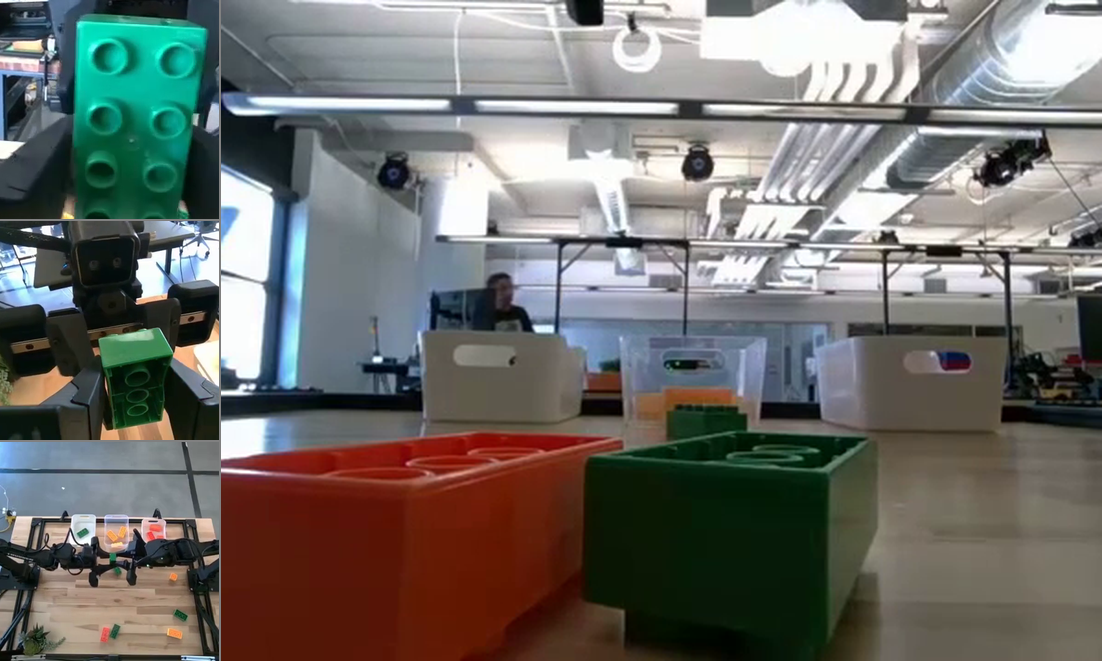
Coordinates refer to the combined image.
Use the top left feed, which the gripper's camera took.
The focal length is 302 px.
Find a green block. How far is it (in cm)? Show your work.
Position in the image: (135, 147)
Endpoints: (74, 122), (192, 131)
Apparent size = sqrt((192 - 74)^2 + (131 - 122)^2) = 118 px
Real size: about 3.3 cm
Distance = focal length * real size / apparent size = 302 * 3.3 / 118 = 8.4 cm
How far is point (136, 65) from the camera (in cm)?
7.9
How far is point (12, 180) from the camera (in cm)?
6.3
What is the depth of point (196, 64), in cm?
7.8
